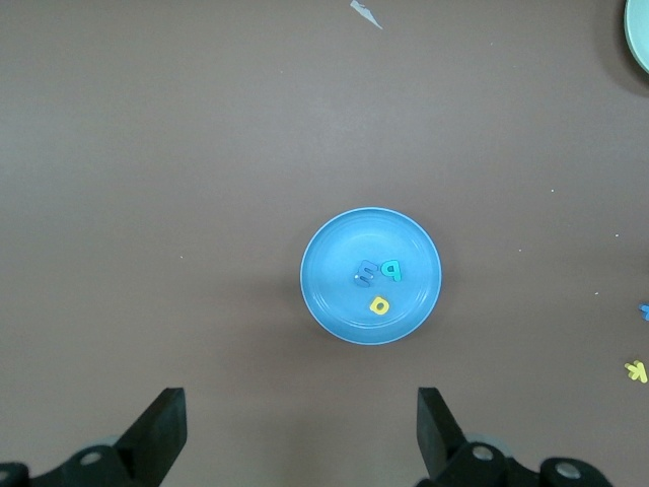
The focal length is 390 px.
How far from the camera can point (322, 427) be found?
2.014ft

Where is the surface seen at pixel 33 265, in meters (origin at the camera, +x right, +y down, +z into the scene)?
(-0.451, 0.027, 0.598)

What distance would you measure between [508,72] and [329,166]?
273 millimetres

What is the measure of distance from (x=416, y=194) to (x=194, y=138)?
12.82 inches

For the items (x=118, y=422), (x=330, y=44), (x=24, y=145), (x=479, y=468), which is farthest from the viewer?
(x=118, y=422)

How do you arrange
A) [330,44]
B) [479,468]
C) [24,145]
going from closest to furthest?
1. [479,468]
2. [330,44]
3. [24,145]

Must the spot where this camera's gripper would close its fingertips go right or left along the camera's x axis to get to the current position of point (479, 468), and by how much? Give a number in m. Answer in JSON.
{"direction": "right", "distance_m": 0.049}

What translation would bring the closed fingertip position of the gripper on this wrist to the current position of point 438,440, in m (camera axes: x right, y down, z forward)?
(0.045, -0.003, -0.043)

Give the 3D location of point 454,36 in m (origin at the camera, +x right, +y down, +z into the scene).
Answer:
(0.171, -0.284, 0.523)

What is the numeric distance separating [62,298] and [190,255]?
0.219m

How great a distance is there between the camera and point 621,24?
0.513 m

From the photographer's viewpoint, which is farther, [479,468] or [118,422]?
[118,422]

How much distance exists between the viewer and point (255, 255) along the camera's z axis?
579mm

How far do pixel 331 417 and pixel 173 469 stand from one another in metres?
0.275

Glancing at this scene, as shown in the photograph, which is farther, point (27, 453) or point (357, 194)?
point (27, 453)

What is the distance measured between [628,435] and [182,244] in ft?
2.405

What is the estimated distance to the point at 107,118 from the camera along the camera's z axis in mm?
560

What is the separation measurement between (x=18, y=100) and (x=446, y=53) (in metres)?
0.610

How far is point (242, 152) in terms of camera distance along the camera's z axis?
0.559 metres

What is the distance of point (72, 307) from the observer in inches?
23.83

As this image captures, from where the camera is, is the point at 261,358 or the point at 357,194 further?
the point at 261,358

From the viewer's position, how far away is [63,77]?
555 mm

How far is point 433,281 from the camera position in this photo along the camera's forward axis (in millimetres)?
552

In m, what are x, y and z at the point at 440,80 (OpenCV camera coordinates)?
(0.154, -0.228, 0.532)

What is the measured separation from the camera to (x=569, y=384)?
1.921ft

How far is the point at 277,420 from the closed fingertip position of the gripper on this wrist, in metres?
0.503

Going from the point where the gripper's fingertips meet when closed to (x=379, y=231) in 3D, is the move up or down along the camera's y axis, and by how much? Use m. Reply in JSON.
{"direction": "up", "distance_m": 0.085}
